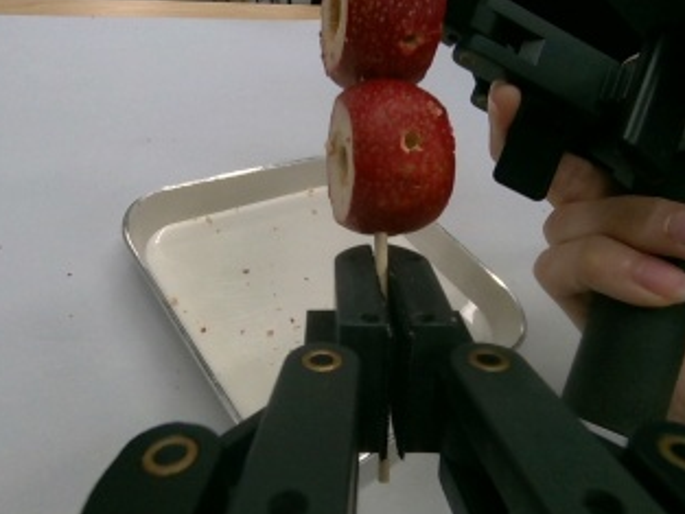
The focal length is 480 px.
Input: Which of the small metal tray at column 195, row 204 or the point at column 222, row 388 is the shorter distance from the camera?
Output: Out of the small metal tray at column 195, row 204 and the point at column 222, row 388, closest to the camera is the point at column 222, row 388.
